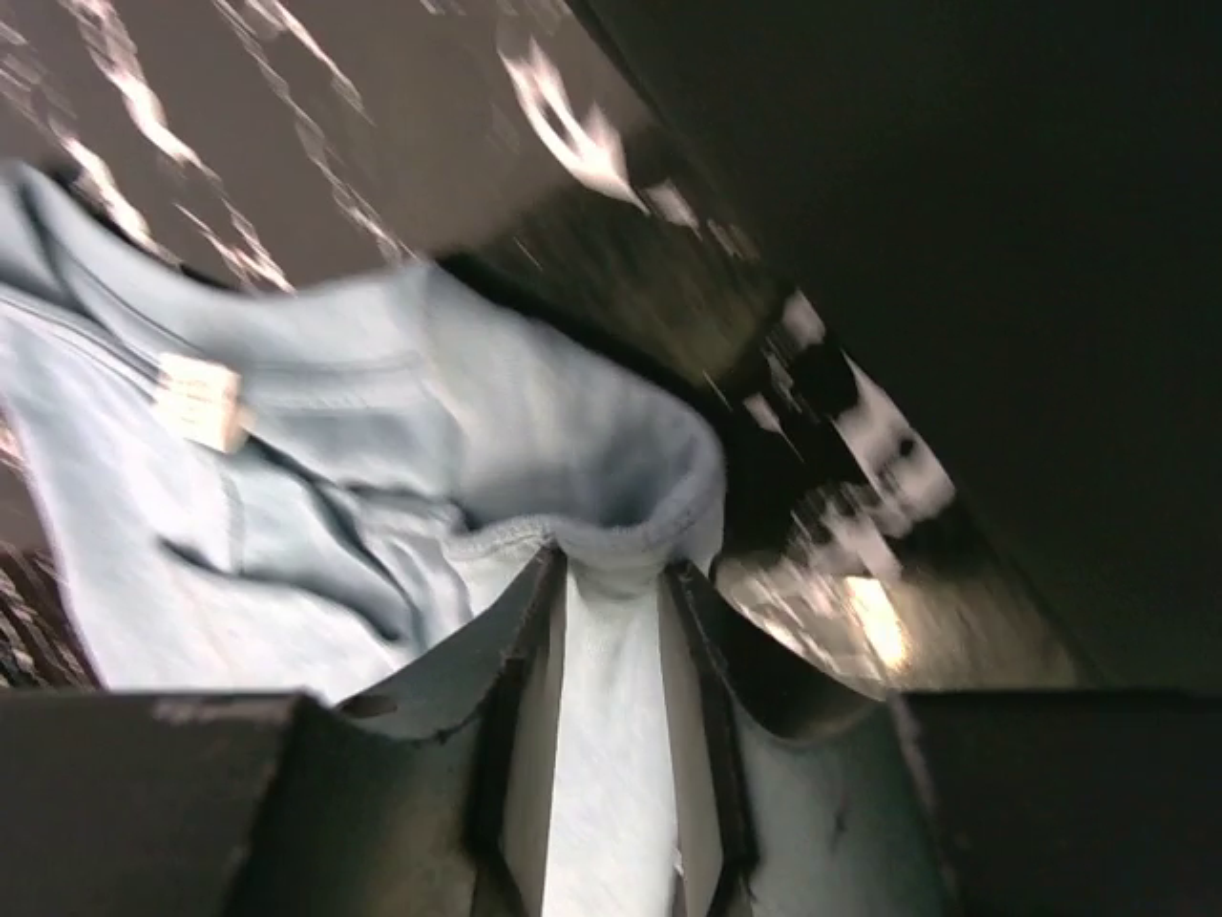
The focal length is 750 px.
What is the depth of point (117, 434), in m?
0.232
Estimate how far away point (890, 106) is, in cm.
10.0
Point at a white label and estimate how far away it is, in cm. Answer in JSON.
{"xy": [197, 405], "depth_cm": 18.9}
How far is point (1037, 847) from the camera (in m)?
0.030
